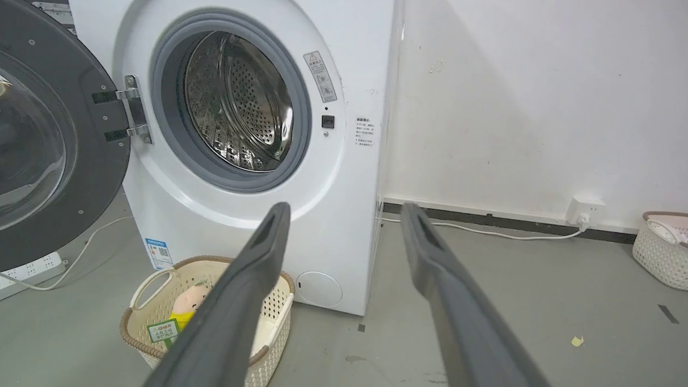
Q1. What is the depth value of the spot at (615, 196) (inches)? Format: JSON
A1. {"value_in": 36.6}

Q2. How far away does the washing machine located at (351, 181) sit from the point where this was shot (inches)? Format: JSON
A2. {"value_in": 19.7}

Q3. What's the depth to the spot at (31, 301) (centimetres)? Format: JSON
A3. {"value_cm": 68.3}

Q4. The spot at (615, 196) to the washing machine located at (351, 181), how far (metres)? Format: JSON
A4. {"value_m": 1.008}

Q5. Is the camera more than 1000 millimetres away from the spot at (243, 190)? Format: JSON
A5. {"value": false}

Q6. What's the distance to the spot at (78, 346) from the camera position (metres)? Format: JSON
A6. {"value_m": 0.582}

